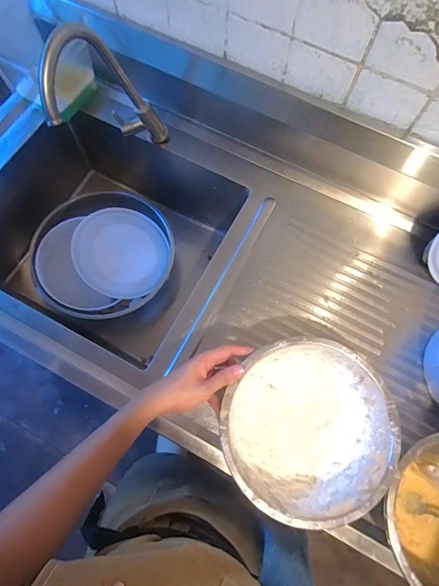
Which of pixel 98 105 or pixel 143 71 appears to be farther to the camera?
pixel 98 105

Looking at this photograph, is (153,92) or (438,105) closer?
(438,105)

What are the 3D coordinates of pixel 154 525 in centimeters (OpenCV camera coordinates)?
(-8.0, 28.7, 42.9)

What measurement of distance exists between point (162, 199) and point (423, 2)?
26.73 inches

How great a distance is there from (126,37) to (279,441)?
0.782 m

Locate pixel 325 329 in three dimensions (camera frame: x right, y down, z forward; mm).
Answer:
(188, 64, 615)

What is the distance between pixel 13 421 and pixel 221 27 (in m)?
1.431

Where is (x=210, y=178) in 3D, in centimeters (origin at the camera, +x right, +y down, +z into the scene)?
(-1.9, -25.6, 77.5)

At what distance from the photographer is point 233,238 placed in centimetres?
65.6

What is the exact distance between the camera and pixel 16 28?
72.1 centimetres

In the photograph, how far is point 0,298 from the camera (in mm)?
611

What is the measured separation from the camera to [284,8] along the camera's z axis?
494mm

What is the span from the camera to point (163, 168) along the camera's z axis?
36.01 inches

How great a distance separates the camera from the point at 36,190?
81.7 cm

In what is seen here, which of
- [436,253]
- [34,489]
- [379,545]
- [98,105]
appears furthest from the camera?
[98,105]

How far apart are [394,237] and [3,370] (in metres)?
1.398

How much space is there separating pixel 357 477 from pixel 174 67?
0.811 m

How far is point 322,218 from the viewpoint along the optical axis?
68.1cm

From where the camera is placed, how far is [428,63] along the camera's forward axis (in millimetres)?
467

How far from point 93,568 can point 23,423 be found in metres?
1.261

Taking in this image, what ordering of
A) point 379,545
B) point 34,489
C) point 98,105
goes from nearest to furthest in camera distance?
point 34,489
point 379,545
point 98,105

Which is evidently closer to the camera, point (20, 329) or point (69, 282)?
point (20, 329)

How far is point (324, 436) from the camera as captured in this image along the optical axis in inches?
21.29
